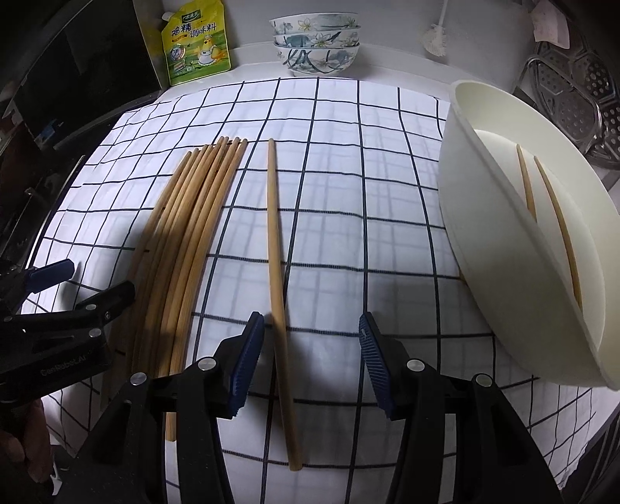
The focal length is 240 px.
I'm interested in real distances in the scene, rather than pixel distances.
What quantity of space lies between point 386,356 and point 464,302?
3.47 inches

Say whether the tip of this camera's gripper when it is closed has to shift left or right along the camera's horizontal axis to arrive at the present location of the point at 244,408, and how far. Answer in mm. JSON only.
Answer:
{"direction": "left", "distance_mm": 37}

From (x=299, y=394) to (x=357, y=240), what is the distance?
0.100 meters

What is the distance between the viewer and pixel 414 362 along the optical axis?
0.077 metres

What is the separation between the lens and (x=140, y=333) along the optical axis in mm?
123

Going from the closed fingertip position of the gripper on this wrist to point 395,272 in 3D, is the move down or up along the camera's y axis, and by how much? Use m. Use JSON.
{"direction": "up", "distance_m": 0.031}

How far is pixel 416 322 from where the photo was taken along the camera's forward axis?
130mm

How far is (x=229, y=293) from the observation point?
137 millimetres

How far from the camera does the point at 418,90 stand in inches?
10.58

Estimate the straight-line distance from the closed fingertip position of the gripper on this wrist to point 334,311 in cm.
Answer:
1.6

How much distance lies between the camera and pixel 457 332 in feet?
0.414

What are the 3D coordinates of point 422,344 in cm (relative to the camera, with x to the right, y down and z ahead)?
(6.6, 4.7, 12.4)

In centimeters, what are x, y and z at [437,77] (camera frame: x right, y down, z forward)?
(23.4, -34.5, 29.2)

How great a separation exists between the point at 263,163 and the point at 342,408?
18.5 cm

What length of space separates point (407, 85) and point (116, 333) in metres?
0.466

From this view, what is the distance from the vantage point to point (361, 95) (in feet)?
0.717

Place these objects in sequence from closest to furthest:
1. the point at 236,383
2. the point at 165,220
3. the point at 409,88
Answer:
the point at 236,383 → the point at 165,220 → the point at 409,88

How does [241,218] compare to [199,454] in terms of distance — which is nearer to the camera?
[199,454]

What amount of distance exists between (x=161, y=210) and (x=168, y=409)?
15.7 cm

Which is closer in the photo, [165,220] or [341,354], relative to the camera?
[341,354]

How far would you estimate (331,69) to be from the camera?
23.6cm

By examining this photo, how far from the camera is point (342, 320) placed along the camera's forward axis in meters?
0.131

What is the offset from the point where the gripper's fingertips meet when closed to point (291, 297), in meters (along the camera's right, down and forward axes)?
(-0.013, -0.018, 0.008)

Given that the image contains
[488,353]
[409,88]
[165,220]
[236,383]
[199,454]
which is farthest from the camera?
[409,88]

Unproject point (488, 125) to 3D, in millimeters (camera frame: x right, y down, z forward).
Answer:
(197, -154, 176)

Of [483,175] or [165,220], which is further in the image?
[165,220]

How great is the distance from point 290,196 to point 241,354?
0.117 m
